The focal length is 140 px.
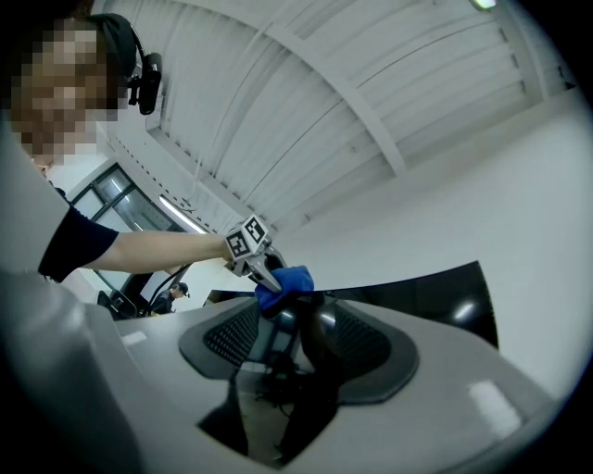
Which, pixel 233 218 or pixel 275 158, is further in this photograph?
pixel 233 218

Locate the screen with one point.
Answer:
(435, 291)

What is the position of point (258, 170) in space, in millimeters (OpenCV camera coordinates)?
(-448, -706, 1472)

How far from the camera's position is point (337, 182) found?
4.336 ft

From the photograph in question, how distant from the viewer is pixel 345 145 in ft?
3.444

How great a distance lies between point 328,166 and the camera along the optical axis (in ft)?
4.031

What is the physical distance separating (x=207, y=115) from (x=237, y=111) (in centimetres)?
42.8

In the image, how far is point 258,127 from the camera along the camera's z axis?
110.8 centimetres

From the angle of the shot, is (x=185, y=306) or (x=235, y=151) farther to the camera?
(x=185, y=306)

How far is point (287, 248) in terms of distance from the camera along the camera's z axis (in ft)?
5.300

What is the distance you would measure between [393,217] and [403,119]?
2.565ft

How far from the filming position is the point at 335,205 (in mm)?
1424

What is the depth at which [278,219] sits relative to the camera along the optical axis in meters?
1.975

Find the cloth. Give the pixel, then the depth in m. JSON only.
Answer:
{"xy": [287, 283], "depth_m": 0.316}

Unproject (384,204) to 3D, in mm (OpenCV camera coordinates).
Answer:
(608, -210, 904)

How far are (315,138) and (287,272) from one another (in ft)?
3.899

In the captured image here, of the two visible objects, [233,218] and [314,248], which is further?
[233,218]

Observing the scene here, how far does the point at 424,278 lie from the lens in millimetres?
144

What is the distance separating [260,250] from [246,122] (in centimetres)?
139.7
